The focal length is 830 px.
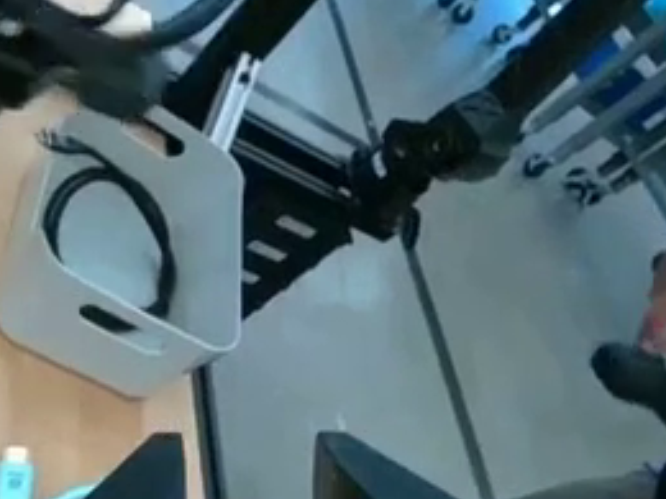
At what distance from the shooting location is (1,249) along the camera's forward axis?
513 millimetres

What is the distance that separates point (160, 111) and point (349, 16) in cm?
327.4

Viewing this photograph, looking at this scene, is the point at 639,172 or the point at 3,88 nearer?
the point at 3,88

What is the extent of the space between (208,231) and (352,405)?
1634 mm

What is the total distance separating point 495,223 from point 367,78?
0.80 meters

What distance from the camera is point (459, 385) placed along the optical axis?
2623 millimetres

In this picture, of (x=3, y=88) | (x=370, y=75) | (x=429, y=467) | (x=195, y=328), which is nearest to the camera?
(x=3, y=88)

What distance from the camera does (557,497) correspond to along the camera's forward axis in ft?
2.99

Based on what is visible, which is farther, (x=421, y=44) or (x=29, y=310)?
(x=421, y=44)

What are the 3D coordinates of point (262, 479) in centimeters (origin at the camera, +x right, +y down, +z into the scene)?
(-15.2, 49.8, 177.1)

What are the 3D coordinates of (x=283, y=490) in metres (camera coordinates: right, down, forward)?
(-0.109, 0.526, 1.796)

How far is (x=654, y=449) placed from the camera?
339.2 centimetres

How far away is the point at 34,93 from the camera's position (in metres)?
0.33

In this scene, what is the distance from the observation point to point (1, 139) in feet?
1.88

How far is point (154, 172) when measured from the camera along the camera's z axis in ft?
2.02

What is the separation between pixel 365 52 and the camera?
358.5 cm

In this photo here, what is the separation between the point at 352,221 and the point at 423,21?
12.114ft

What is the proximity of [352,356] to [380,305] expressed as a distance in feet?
1.03

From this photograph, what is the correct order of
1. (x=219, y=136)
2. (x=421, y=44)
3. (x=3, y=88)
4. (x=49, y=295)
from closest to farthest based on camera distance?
(x=3, y=88) < (x=49, y=295) < (x=219, y=136) < (x=421, y=44)

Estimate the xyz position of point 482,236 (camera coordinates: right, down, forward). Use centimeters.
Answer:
(56.7, -4.3, 344.6)

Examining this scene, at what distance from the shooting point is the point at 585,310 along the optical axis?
3.74m

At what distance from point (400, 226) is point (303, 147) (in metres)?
0.15

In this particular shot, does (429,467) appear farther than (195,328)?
Yes
